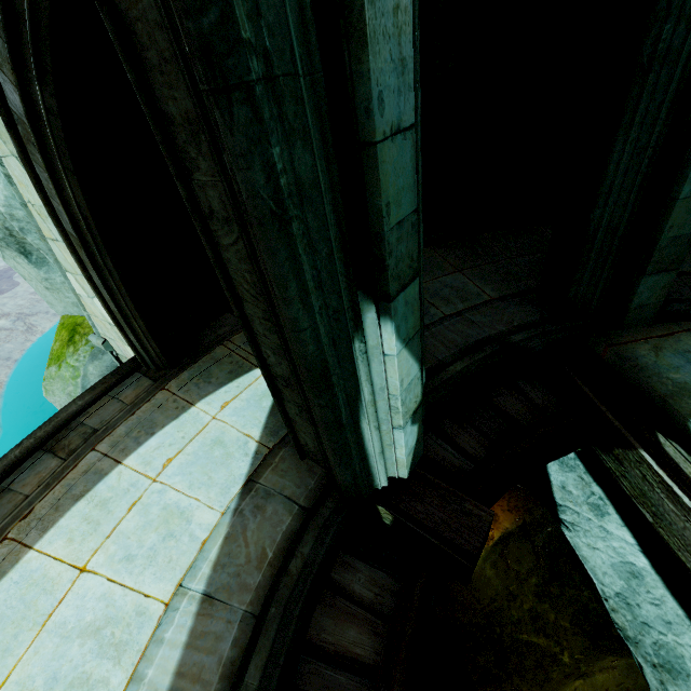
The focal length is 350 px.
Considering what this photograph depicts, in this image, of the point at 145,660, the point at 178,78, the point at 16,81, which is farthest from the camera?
the point at 145,660

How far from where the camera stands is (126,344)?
16.5ft

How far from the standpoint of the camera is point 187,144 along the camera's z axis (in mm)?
1590

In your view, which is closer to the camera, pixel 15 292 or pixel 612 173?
pixel 612 173

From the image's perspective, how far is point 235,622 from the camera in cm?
248

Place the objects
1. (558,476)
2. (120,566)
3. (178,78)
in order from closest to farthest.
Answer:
(178,78) < (120,566) < (558,476)

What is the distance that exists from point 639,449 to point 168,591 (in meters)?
4.25

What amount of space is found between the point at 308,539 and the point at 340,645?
0.84 m

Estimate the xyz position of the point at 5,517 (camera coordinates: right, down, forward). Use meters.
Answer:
(-3.39, 1.72, 3.45)

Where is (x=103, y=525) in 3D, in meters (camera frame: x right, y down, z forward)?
(-2.26, 1.67, 3.22)

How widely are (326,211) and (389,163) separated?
1.14 ft

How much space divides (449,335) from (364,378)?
255cm

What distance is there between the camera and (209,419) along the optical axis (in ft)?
13.1

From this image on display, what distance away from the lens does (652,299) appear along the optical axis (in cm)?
383

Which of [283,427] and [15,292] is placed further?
[15,292]

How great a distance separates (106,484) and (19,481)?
1111 millimetres

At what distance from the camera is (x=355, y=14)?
1.18m

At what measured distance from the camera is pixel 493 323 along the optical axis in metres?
4.48

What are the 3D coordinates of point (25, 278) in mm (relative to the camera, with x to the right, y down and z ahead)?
(-5791, -1221, 6250)

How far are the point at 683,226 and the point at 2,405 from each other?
1664 inches

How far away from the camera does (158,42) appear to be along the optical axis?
1324 millimetres

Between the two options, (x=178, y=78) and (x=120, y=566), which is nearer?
(x=178, y=78)

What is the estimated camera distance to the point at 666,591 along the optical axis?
360 centimetres
